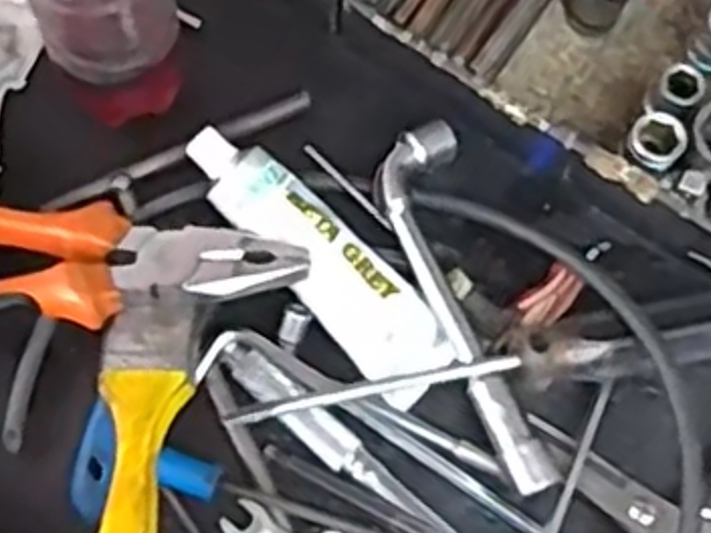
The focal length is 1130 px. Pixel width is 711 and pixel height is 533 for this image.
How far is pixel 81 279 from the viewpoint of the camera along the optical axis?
42.3 cm

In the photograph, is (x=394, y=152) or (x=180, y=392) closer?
(x=180, y=392)

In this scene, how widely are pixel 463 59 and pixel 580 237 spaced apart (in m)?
0.092

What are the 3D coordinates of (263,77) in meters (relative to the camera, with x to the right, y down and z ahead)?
(-0.041, -0.084, 0.499)

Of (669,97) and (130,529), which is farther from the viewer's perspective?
(669,97)

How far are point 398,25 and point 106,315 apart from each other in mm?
172

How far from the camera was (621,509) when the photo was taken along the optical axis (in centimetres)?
43.8

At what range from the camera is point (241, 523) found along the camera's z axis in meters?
0.435

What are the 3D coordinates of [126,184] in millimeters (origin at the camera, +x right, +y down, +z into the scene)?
(-97, -35, 473)

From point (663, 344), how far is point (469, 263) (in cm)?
8.7

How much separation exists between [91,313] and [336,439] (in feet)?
0.350

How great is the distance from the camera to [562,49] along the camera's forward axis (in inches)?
20.37

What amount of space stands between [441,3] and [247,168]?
0.385 feet

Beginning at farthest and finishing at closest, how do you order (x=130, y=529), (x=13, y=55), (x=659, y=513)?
(x=13, y=55) > (x=659, y=513) > (x=130, y=529)

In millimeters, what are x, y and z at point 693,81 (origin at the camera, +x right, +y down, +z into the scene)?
(138, -76, 474)

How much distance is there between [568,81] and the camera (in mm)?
510

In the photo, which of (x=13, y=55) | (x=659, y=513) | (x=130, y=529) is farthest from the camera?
(x=13, y=55)

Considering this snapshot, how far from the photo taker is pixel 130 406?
0.410 m

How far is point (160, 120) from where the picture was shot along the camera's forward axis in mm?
487

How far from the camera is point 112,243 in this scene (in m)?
0.435

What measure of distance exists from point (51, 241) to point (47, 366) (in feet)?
0.172

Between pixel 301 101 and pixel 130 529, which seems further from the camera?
pixel 301 101

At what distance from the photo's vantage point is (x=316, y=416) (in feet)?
1.460
